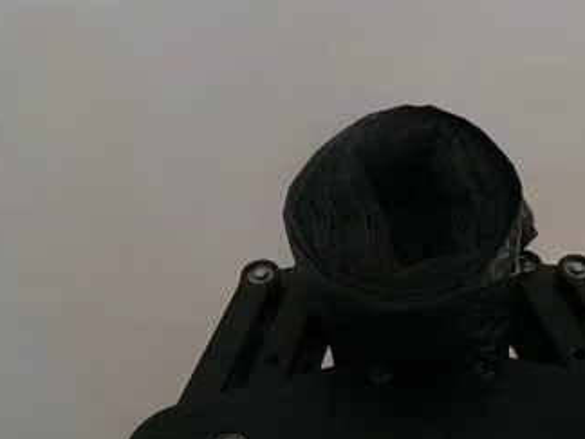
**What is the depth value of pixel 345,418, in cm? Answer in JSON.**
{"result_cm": 11.9}

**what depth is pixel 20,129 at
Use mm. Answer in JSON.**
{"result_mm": 243}

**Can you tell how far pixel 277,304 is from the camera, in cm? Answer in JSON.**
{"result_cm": 15.5}

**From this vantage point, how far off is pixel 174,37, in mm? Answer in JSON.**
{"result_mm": 261}

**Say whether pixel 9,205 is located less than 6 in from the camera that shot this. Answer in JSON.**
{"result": false}

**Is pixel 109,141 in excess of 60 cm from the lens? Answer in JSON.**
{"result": false}

